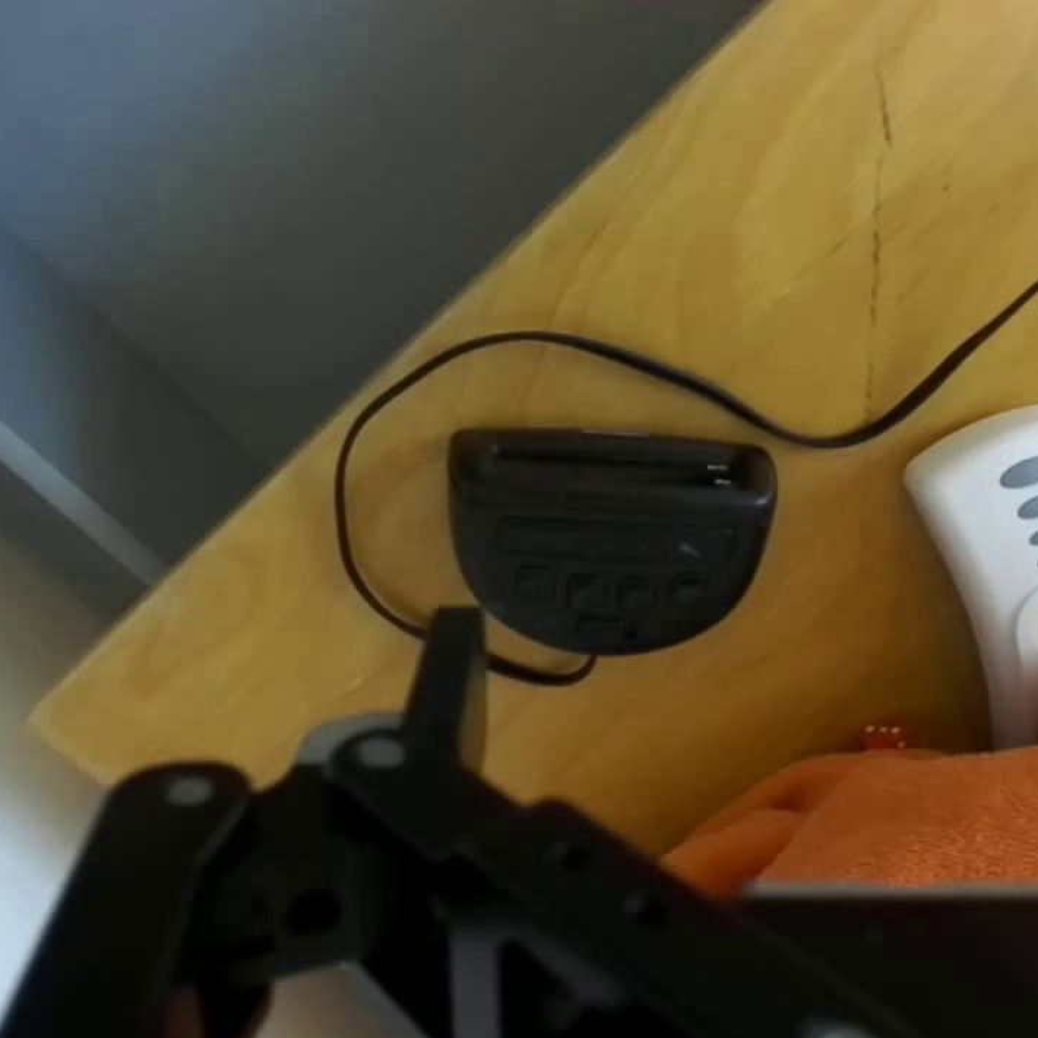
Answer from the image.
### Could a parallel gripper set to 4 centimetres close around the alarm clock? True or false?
false

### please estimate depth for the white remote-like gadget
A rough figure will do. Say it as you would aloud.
thirty-two centimetres

